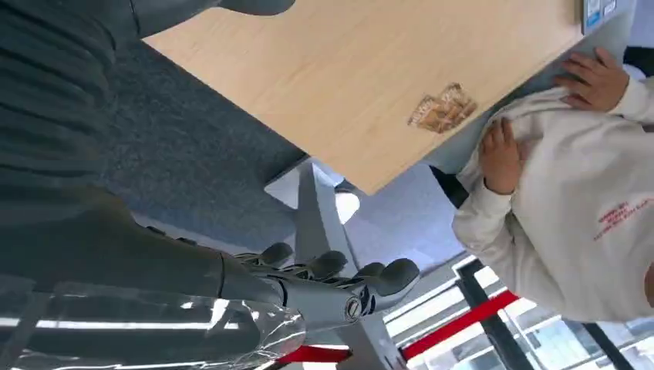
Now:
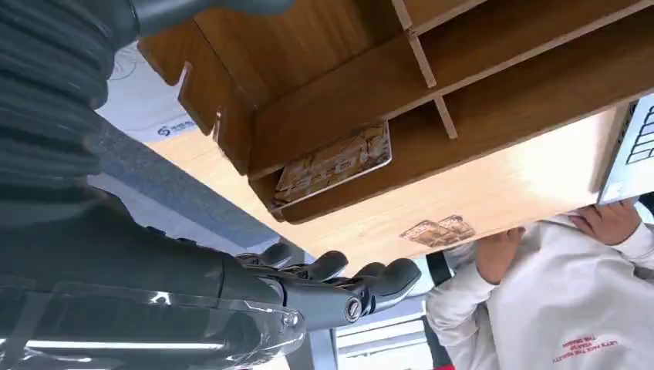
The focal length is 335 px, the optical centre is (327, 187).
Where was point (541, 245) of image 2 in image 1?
[546, 133]
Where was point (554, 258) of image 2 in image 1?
[559, 142]
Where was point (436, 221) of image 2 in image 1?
[437, 95]
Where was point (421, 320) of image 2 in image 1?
[457, 285]
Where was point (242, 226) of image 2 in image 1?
[258, 232]
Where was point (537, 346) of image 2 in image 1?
[572, 228]
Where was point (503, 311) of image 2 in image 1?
[530, 207]
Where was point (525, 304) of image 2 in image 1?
[549, 193]
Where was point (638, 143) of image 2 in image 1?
out of view
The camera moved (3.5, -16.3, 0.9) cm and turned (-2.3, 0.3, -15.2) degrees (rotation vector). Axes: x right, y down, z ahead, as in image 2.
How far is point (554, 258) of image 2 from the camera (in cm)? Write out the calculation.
Match in image 1: (559, 142)
Lens distortion: small
Without the rotation = (559, 142) rotated by (2.3, -0.3, 15.2) degrees = (562, 191)
Parallax in y = 191 - 258 = -67 px
Pixels from centre = 191 - 187 = 4 px
Depth = (focal length × move down - pixels from centre × move ahead) / parallax = (335 × (-16.3) - 4 × 0.9) / (-67) = (-5460.5 - 3.6) / (-67) = -5464.1 / (-67) = 81.6 cm
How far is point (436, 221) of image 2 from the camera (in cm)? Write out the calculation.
Match in image 1: (437, 95)
Lens distortion: small
Without the rotation = (437, 95) rotated by (2.3, -0.3, 15.2) degrees = (458, 113)
Parallax in y = 113 - 221 = -108 px
Pixels from centre = 113 - 187 = -74 px
Depth = (focal length × move down - pixels from centre × move ahead) / parallax = (335 × (-16.3) - (-74) × 0.9) / (-108) = (-5460.5 - (-66.6)) / (-108) = -5393.9 / (-108) = 49.9 cm
